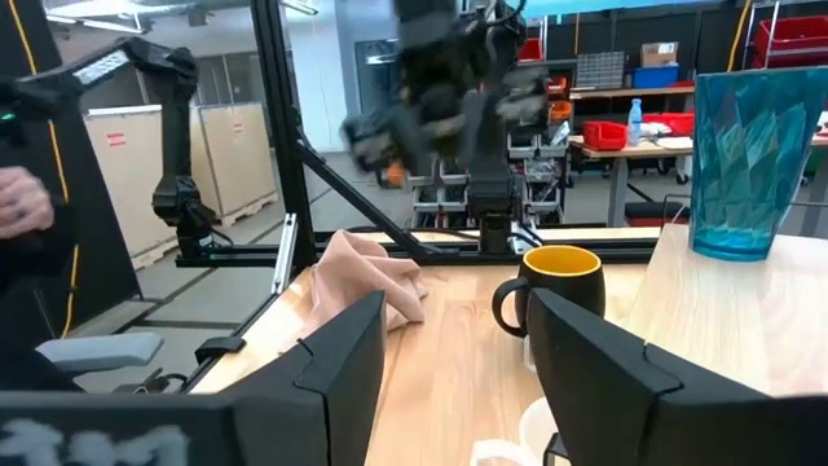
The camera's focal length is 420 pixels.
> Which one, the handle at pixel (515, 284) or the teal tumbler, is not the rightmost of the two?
the handle
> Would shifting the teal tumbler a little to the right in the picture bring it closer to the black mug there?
no
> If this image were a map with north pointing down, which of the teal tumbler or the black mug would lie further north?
the black mug
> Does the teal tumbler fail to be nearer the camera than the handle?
no
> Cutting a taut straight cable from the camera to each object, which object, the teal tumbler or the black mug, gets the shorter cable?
the teal tumbler
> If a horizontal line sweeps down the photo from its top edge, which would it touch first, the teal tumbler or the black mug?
the teal tumbler
